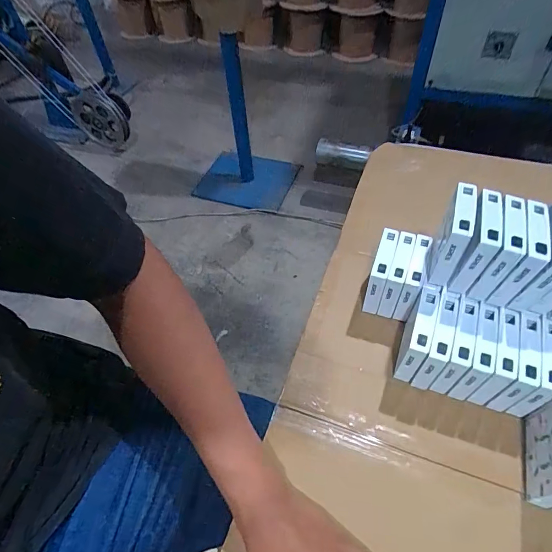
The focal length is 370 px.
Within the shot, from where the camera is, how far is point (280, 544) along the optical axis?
1.087 ft

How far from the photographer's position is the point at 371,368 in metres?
0.482

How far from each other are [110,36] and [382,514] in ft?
7.912

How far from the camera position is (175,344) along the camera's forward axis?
35.2 cm

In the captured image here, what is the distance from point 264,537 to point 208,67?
5.726 ft

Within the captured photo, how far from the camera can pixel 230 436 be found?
35.1 cm

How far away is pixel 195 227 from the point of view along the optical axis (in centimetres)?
160.9

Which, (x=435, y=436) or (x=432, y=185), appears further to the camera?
(x=432, y=185)

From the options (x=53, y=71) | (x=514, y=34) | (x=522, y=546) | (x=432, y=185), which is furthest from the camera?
(x=53, y=71)

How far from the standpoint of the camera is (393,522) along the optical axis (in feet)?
1.308

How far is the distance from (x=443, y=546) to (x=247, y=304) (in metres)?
1.106

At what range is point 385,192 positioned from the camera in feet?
2.586

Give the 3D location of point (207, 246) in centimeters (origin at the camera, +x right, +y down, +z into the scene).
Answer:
(-28.4, -12.4, 155.1)

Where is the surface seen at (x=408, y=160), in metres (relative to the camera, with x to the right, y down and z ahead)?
(0.265, -0.231, 0.745)

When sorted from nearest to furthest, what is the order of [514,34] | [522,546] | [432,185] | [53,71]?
1. [522,546]
2. [432,185]
3. [514,34]
4. [53,71]

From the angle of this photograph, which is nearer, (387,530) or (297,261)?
(387,530)

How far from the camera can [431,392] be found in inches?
17.97

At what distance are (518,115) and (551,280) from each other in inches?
45.48

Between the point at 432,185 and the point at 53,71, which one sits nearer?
the point at 432,185

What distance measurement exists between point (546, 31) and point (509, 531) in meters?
1.572

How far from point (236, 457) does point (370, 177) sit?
1.990ft

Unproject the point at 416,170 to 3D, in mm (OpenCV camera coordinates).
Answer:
(285, -214, 758)

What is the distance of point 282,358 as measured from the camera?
4.314 ft
